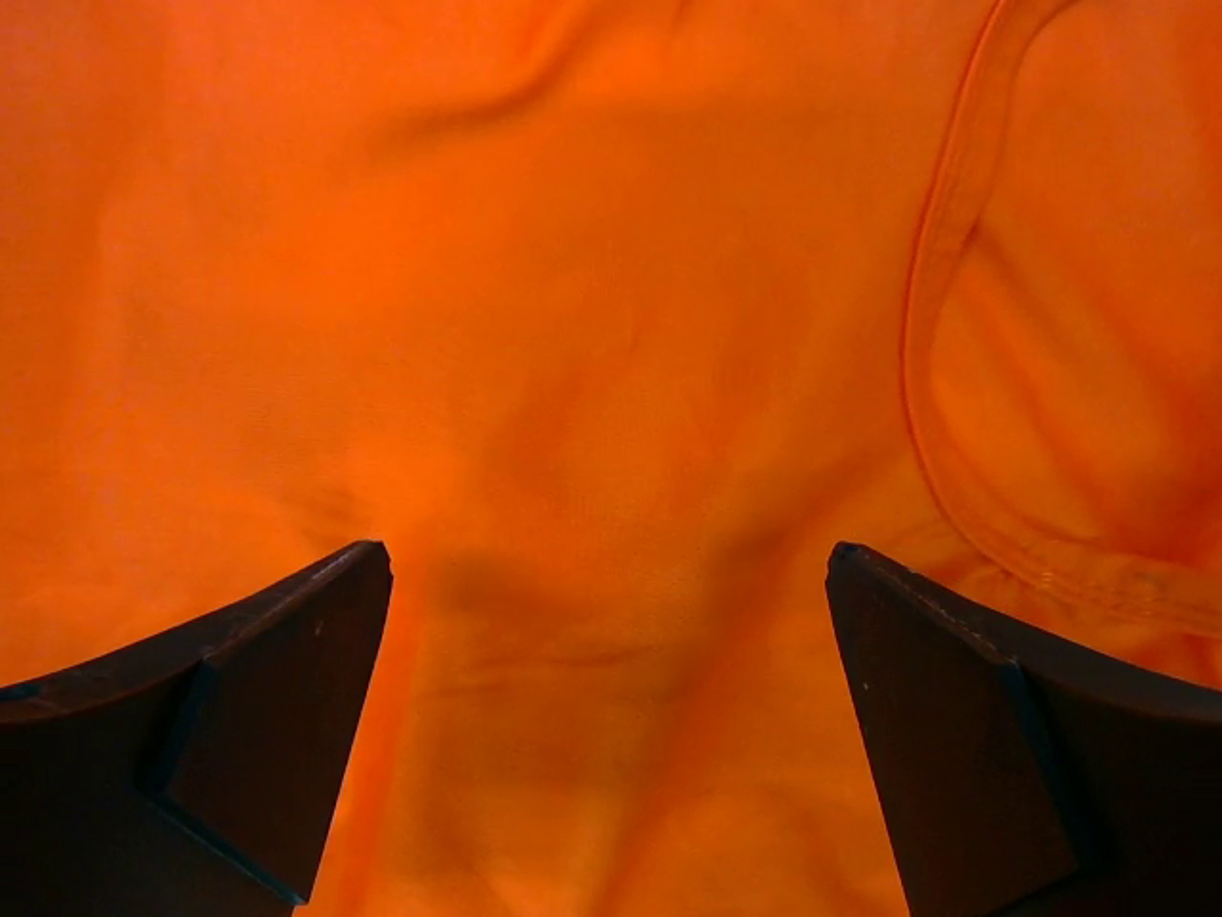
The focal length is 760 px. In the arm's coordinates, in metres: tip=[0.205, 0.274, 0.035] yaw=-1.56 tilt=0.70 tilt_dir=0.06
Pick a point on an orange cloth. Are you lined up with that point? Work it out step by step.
Orange cloth: pixel (600, 304)
Going straight down, the gripper lands at: (611, 524)
Error right in the picture ≈ -0.002 m
Error up in the picture ≈ 0.051 m
Picture right, in the arm's axes = (cos(yaw), sin(yaw)) = (cos(-1.56), sin(-1.56)) = (0.011, -1.000)
Picture up, in the arm's axes = (-sin(yaw), cos(yaw)) = (1.000, 0.011)
Move = error right · picture right + error up · picture up = -0.002 · (0.011, -1.000) + 0.051 · (1.000, 0.011) = (0.051, 0.003) m
New position = tip + move = (0.205, 0.274) + (0.051, 0.003) = (0.256, 0.277) m
Distance to move = √(0.051² + 0.003²) = 0.051 m
Lined up (within 0.02 m)? 0.051 ≥ 0.02, so no
